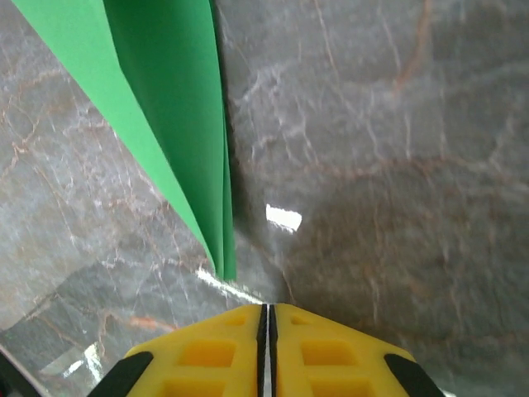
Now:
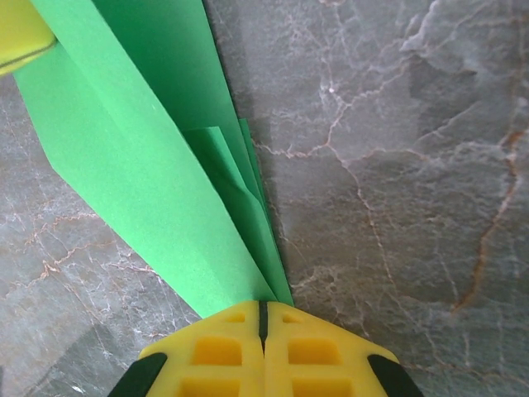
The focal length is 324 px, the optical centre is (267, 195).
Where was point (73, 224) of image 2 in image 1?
[36, 89]
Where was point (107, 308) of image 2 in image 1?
[70, 184]
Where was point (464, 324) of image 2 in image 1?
[405, 101]
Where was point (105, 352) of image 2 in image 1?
[72, 237]
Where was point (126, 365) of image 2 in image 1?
[90, 247]
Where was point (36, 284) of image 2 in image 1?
[9, 174]
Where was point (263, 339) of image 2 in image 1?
on the gripper
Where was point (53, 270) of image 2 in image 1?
[22, 151]
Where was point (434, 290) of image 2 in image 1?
[375, 65]
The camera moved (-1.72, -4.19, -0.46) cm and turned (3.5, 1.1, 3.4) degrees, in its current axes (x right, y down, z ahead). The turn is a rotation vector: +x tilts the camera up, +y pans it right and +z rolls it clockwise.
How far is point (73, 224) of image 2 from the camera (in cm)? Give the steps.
In image 1: (36, 89)
Lens distortion: small
Corrected for the turn = (36, 89) rotated by (-3.5, -1.1, -3.4) degrees = (25, 123)
Parallax in y = 123 - 224 = -101 px
Pixels from centre = 123 - 195 = -72 px
Depth = (focal length * move down - pixels from centre * move ahead) / parallax = (324 * (-4.19) - (-72) * (-0.46)) / (-101) = (-1357.56 - 33.12) / (-101) = -1390.68 / (-101) = 13.8 cm
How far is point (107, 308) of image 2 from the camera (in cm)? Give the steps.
In image 1: (70, 184)
Lens distortion: small
Corrected for the turn = (70, 184) rotated by (-3.5, -1.1, -3.4) degrees = (61, 216)
Parallax in y = 216 - 308 = -92 px
Pixels from centre = 216 - 195 = 21 px
Depth = (focal length * move down - pixels from centre * move ahead) / parallax = (324 * (-4.19) - 21 * (-0.46)) / (-92) = (-1357.56 - (-9.66)) / (-92) = -1347.9 / (-92) = 14.7 cm
